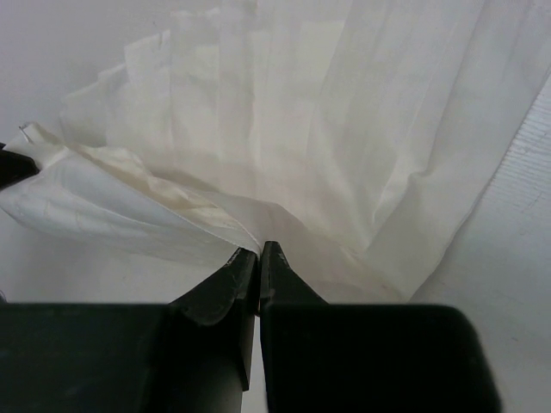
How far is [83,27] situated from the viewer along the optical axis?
17.51 inches

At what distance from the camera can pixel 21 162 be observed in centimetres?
30.3

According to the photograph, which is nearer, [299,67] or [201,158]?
[299,67]

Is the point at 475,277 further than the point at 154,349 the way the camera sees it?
Yes

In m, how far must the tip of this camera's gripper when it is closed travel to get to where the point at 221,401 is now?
0.080

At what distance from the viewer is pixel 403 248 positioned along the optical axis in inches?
9.78

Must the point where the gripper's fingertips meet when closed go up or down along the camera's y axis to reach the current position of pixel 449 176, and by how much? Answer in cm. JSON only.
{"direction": "up", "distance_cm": 4.1}

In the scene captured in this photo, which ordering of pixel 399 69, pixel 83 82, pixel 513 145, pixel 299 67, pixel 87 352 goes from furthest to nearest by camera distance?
pixel 83 82
pixel 299 67
pixel 399 69
pixel 513 145
pixel 87 352

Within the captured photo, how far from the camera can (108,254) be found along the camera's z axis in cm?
42.9

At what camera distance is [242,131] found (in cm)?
32.4

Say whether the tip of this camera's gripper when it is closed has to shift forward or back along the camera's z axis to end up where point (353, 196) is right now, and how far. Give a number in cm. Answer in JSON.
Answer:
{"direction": "forward", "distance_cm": 11.8}

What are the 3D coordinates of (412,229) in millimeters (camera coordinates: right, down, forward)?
(100, 13, 245)

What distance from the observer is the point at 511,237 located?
218mm

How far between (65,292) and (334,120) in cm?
45.1

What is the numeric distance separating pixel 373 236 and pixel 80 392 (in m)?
0.246

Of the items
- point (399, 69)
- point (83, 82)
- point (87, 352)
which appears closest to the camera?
point (87, 352)

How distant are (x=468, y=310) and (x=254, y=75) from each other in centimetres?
26.5

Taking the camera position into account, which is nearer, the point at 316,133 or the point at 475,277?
the point at 475,277

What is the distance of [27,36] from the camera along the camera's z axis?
517mm

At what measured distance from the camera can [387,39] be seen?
0.257 meters

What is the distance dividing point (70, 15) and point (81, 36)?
43mm

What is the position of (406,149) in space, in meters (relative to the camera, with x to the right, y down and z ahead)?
(0.097, -0.046, 0.249)

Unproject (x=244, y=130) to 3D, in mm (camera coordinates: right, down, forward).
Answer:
(-30, -78, 323)

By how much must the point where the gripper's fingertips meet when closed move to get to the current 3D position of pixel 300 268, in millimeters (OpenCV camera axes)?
(24, 24, 93)

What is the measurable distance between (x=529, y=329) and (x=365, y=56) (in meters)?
0.226

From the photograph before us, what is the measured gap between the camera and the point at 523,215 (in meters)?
0.214

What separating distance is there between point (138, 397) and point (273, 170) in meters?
0.279
